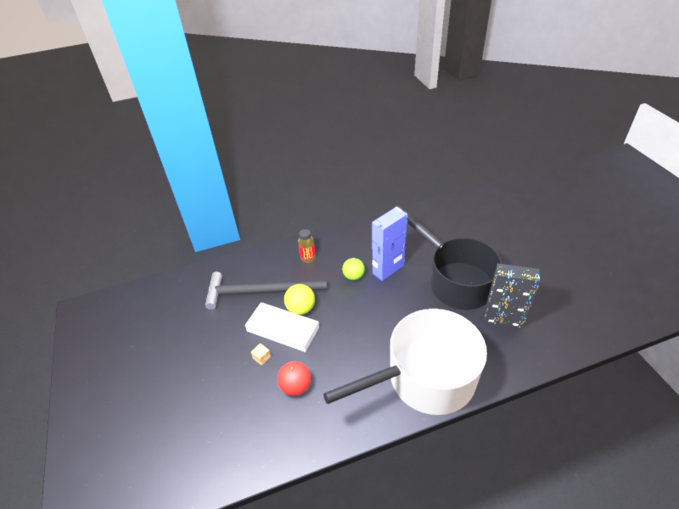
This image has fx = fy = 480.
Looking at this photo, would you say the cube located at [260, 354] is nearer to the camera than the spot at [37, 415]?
yes

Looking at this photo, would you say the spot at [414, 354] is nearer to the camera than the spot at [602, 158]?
yes

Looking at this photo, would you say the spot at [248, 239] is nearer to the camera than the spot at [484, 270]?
no

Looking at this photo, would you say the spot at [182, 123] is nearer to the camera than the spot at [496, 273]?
no

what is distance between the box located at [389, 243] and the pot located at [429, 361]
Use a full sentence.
Between the box located at [389, 243] and the pot located at [429, 361], the distance is 0.31 metres.

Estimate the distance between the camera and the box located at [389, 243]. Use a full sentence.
In camera coordinates, the box located at [389, 243] has a depth of 1.23 metres.

